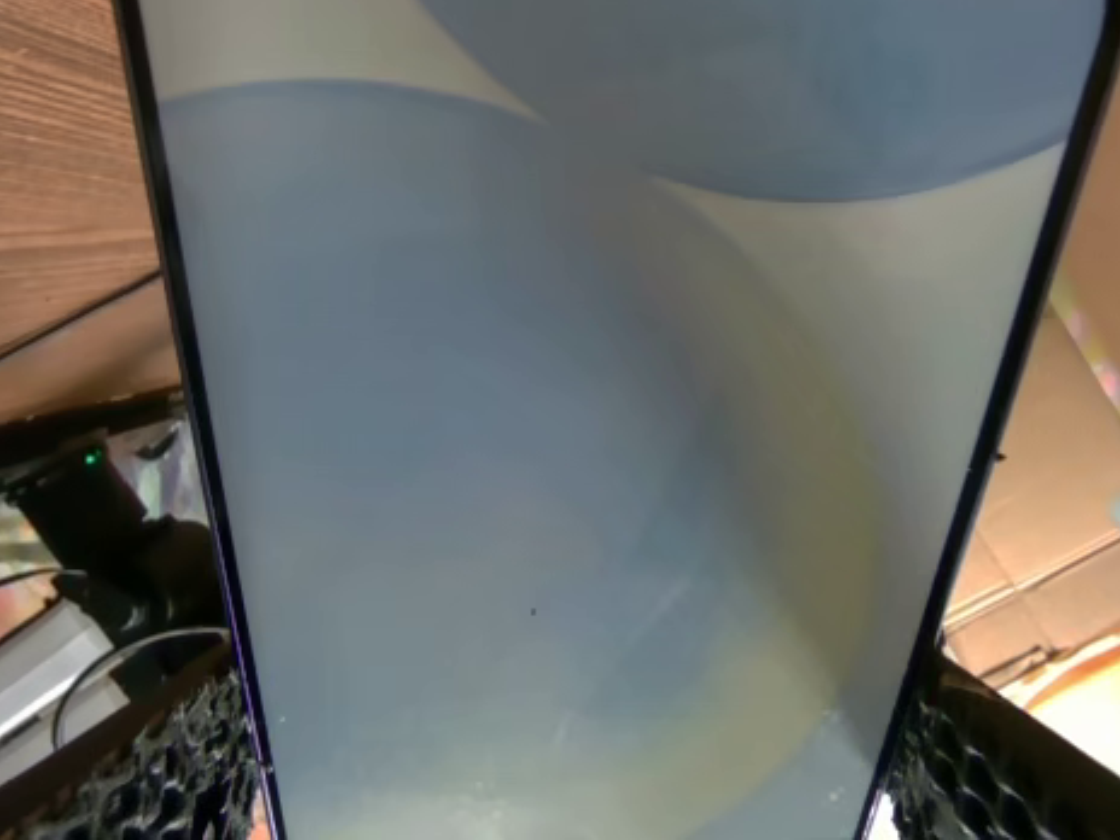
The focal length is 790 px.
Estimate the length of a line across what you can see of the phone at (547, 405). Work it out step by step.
Physical span: about 7.4 cm
Edge pixels: (191, 405), (1007, 405)
Span in pixels = 1007 - 191 = 816 px
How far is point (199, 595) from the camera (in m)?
0.515
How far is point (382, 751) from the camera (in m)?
0.088
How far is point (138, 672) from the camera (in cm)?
51.1
